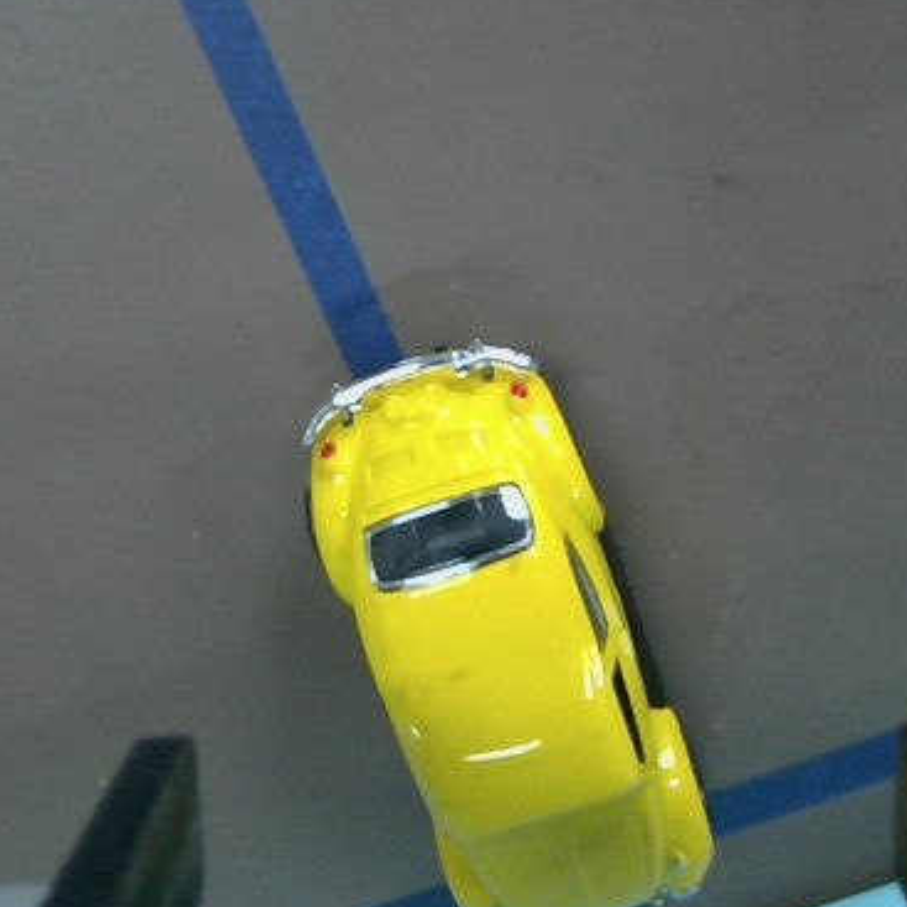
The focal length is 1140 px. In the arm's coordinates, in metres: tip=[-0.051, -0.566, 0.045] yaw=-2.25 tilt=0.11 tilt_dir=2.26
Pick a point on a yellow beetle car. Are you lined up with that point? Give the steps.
Yellow beetle car: pixel (493, 653)
Where the gripper would land: (537, 713)
Offset right in the image ≈ -0.007 m
Offset up in the image ≈ 0.009 m
Image right, in the arm's axes = (cos(yaw), sin(yaw)) = (cos(-2.25), sin(-2.25)) = (-0.628, -0.778)
Image up, in the arm's axes = (-sin(yaw), cos(yaw)) = (0.778, -0.628)
Move = offset right × image right + offset up × image up = -0.007 × (-0.628, -0.778) + 0.009 × (0.778, -0.628) = (0.011, 0.000) m
Goal = tip + move = (-0.051, -0.566) + (0.011, 0.000) = (-0.040, -0.566) m
Distance to move = √(0.011² + 0.000²) = 0.011 m
Lined up (within 0.02 m)? 0.011 < 0.02, so yes
